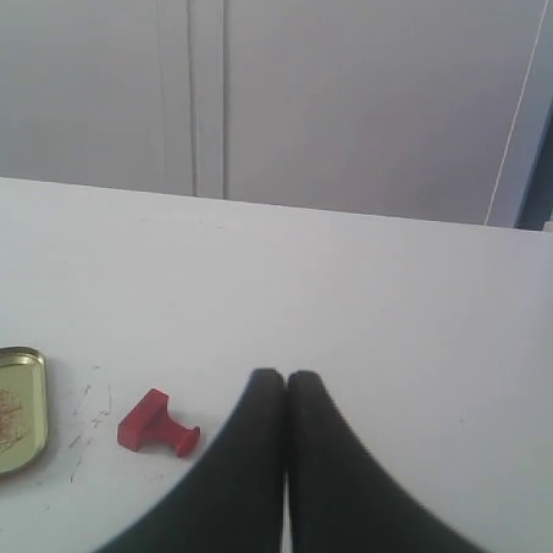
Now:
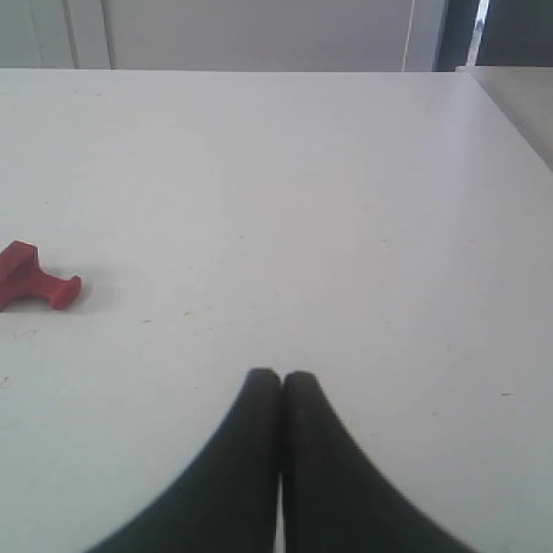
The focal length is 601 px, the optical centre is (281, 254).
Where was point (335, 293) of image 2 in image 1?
[413, 474]
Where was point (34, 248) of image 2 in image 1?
[166, 397]
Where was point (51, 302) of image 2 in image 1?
[177, 450]
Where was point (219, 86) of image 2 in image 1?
[323, 227]
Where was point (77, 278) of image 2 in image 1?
[197, 429]
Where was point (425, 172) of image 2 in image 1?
[506, 348]
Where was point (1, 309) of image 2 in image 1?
[136, 449]
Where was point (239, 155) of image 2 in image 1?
[337, 308]
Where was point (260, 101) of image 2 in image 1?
[359, 249]
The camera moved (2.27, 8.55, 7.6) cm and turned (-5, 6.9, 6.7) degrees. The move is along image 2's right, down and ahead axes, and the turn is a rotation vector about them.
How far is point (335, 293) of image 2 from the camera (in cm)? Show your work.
In image 1: (413, 474)
Lens distortion: small
With the camera's turn undone = (413, 474) rotated by (5, -6.9, -6.7) degrees = (357, 401)
Shift in y = 401 - 293 = 108 px
Pixels from centre = 401 - 254 = 147 px
Depth = (focal length * move down - pixels from centre * move ahead) / shift = (601 * 8.55 - 147 * 7.6) / 108 = (5138.55 - 1117.2) / 108 = 4021.35 / 108 = 37.2 cm
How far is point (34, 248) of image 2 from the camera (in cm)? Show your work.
In image 1: (166, 397)
Lens distortion: small
With the camera's turn undone = (166, 397) rotated by (5, -6.9, -6.7) degrees = (107, 363)
Shift in y = 363 - 248 = 115 px
Pixels from centre = 363 - 254 = 109 px
Depth = (focal length * move down - pixels from centre * move ahead) / shift = (601 * 8.55 - 109 * 7.6) / 115 = (5138.55 - 828.4) / 115 = 4310.15 / 115 = 37.5 cm
